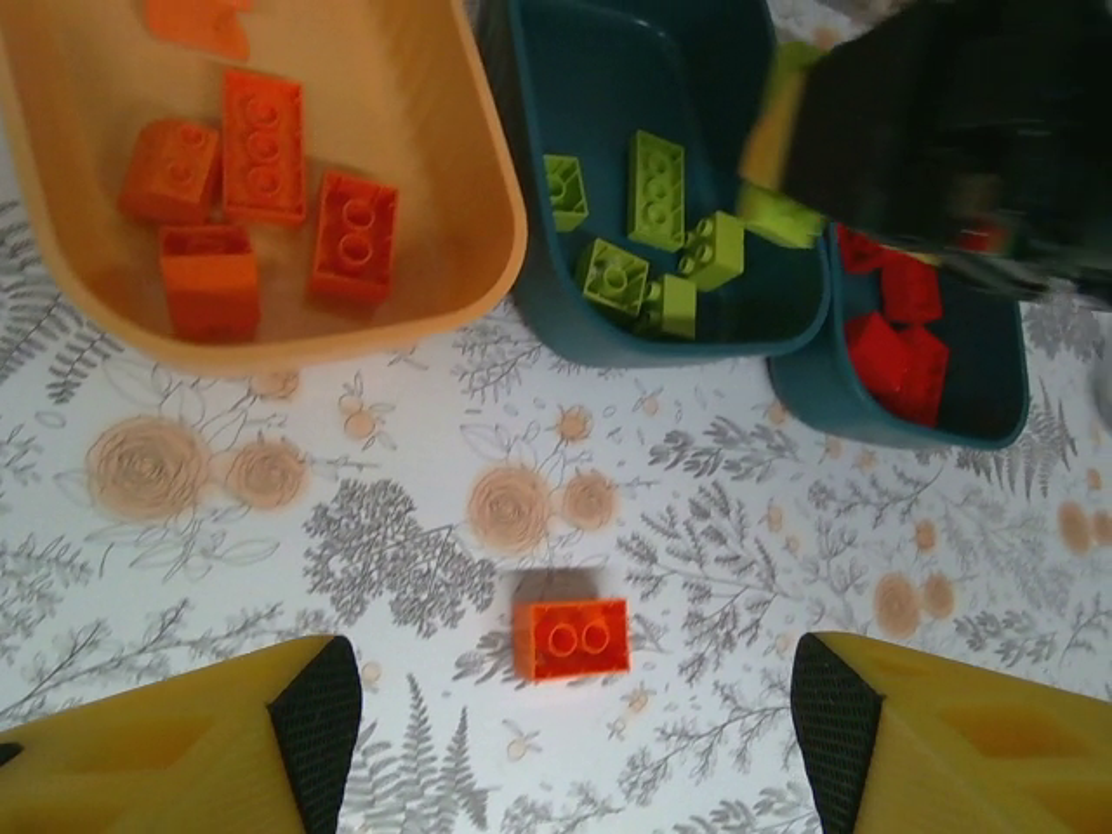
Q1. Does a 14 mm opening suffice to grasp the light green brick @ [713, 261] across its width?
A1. no

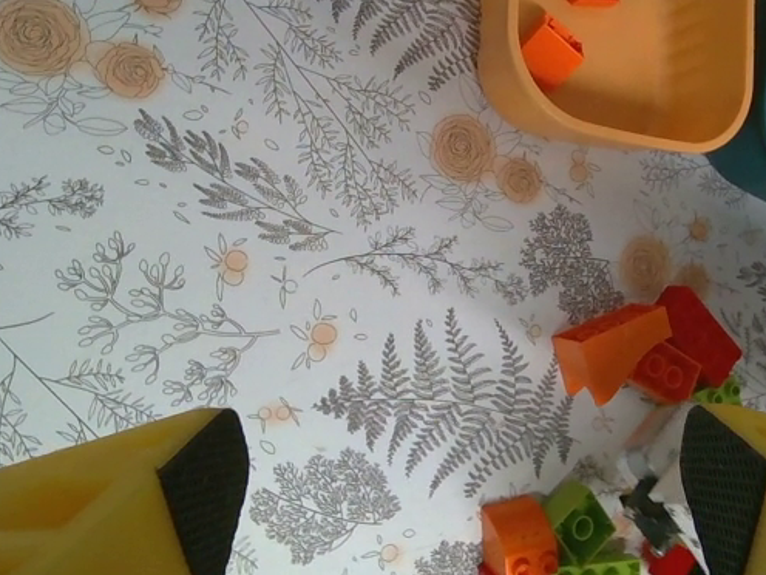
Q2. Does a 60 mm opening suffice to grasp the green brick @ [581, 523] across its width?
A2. yes

